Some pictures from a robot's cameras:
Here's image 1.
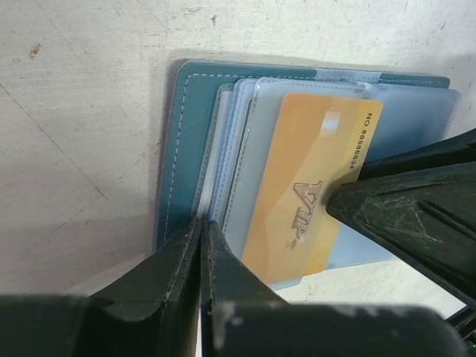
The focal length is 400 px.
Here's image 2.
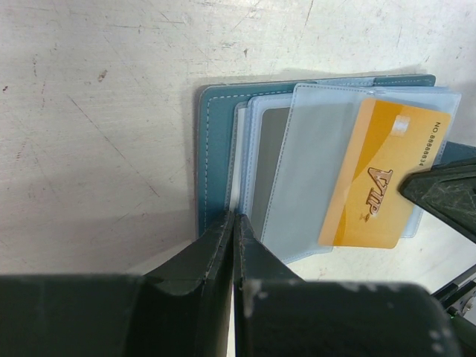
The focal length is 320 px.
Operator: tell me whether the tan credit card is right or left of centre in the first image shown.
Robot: right
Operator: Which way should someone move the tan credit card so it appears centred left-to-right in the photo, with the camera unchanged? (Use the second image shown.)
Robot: left
